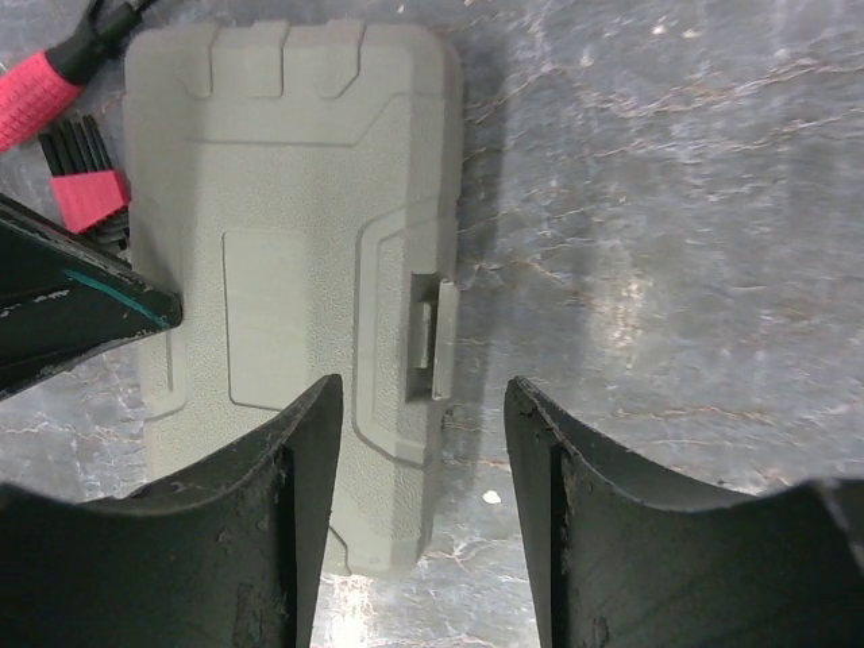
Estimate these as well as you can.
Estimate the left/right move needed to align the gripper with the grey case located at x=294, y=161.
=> Left by 0.041 m
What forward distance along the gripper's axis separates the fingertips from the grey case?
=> 0.072 m
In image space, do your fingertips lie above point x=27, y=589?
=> Yes
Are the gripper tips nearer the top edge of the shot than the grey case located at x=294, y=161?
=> No
